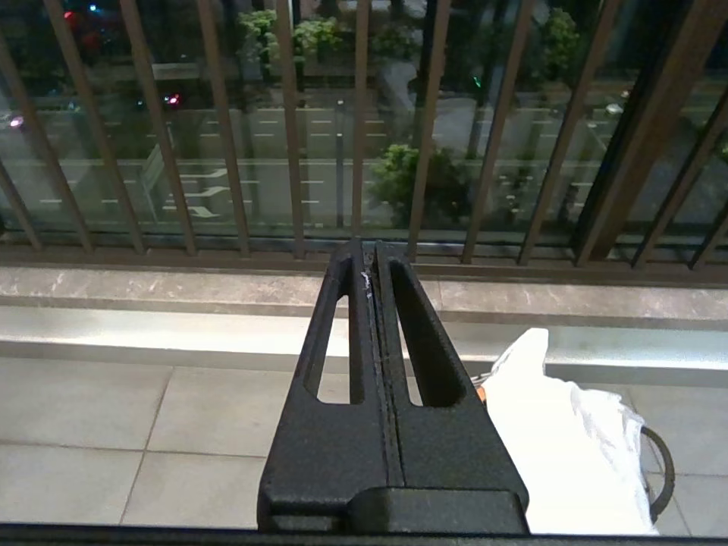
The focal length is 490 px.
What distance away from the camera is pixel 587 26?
818 mm

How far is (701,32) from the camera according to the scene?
809 millimetres

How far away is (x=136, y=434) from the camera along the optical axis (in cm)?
114.4

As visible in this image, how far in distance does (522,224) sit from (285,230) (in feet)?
1.707

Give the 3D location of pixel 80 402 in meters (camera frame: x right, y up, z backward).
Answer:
(-0.713, -0.325, -1.193)

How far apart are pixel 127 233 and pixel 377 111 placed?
64.2 cm

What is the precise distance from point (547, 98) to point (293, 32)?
1.490 feet

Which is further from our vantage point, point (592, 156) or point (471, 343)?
point (471, 343)

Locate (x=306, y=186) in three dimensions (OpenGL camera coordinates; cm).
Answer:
(-12.0, 18.1, -103.1)

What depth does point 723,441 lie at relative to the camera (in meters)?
1.204

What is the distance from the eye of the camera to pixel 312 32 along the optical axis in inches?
32.02

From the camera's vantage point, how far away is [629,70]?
0.877m

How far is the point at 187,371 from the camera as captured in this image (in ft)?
4.173

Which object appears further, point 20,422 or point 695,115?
point 20,422

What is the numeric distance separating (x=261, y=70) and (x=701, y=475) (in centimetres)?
125.1

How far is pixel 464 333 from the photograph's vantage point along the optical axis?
46.82 inches

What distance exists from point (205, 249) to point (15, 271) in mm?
472

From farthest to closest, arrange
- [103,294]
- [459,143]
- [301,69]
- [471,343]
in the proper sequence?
[471,343] → [103,294] → [459,143] → [301,69]

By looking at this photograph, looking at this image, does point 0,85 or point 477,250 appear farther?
point 477,250

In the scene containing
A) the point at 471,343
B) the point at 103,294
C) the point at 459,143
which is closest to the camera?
the point at 459,143

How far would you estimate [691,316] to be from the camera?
1.118m

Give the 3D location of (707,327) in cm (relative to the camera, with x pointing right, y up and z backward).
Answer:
(73.6, -11.7, -112.4)

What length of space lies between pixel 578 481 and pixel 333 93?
2.420 ft
